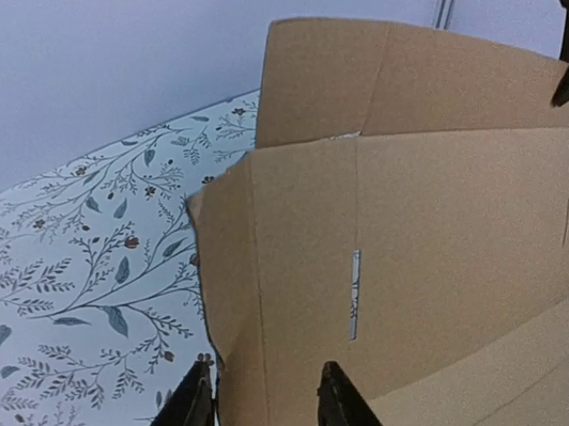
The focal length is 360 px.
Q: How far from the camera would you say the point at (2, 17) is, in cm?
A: The depth is 26.0 centimeters.
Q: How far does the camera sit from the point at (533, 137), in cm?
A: 22.8 centimeters from the camera.
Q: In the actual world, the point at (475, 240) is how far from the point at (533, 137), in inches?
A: They're about 3.7 inches apart.
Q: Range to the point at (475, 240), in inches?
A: Depth: 8.9 inches.
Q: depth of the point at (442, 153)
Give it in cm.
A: It's about 19.0 centimeters away.
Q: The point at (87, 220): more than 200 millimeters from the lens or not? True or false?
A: true
